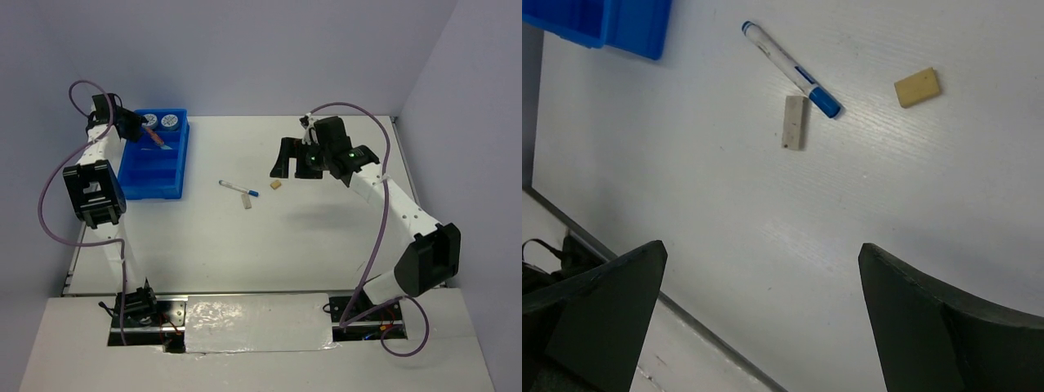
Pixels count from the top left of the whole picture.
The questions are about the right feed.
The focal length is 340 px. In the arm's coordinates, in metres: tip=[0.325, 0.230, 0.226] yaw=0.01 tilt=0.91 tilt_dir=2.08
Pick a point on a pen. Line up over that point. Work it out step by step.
Pen: at (792, 68)
Spot straight below the gripper: (882, 206)
Offset right in the image ≈ -0.090 m
Offset up in the image ≈ 0.136 m
Image right, in the arm's axes = (cos(yaw), sin(yaw)) = (cos(0.01), sin(0.01)) = (1.000, 0.010)
Image up, in the arm's axes = (-sin(yaw), cos(yaw)) = (-0.010, 1.000)
Move = offset right × image right + offset up × image up = -0.090 × (1.000, 0.010) + 0.136 × (-0.010, 1.000) = (-0.091, 0.135) m
Goal = tip + move = (0.325, 0.230) + (-0.091, 0.135) = (0.234, 0.365) m
Length of the move = √((-0.091)² + 0.135²) = 0.163 m
Lined up to begin with (within 0.02 m)? 0.163 ≥ 0.02, so no
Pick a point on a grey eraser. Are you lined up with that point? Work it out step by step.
Grey eraser: at (793, 121)
Spot straight below the gripper: (882, 206)
Offset right in the image ≈ -0.089 m
Offset up in the image ≈ 0.084 m
Image right, in the arm's axes = (cos(yaw), sin(yaw)) = (cos(0.01), sin(0.01)) = (1.000, 0.010)
Image up, in the arm's axes = (-sin(yaw), cos(yaw)) = (-0.010, 1.000)
Move = offset right × image right + offset up × image up = -0.089 × (1.000, 0.010) + 0.084 × (-0.010, 1.000) = (-0.090, 0.083) m
Goal = tip + move = (0.325, 0.230) + (-0.090, 0.083) = (0.235, 0.313) m
Length of the move = √((-0.090)² + 0.083²) = 0.122 m
Lined up (within 0.02 m)? 0.122 ≥ 0.02, so no
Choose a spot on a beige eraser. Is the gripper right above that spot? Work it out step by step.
Beige eraser: at (917, 87)
Spot straight below the gripper: (882, 206)
Offset right in the image ≈ 0.029 m
Offset up in the image ≈ 0.104 m
Image right, in the arm's axes = (cos(yaw), sin(yaw)) = (cos(0.01), sin(0.01)) = (1.000, 0.010)
Image up, in the arm's axes = (-sin(yaw), cos(yaw)) = (-0.010, 1.000)
Move = offset right × image right + offset up × image up = 0.029 × (1.000, 0.010) + 0.104 × (-0.010, 1.000) = (0.028, 0.104) m
Goal = tip + move = (0.325, 0.230) + (0.028, 0.104) = (0.353, 0.334) m
Length of the move = √(0.028² + 0.104²) = 0.108 m
Lined up (within 0.02 m)? 0.108 ≥ 0.02, so no
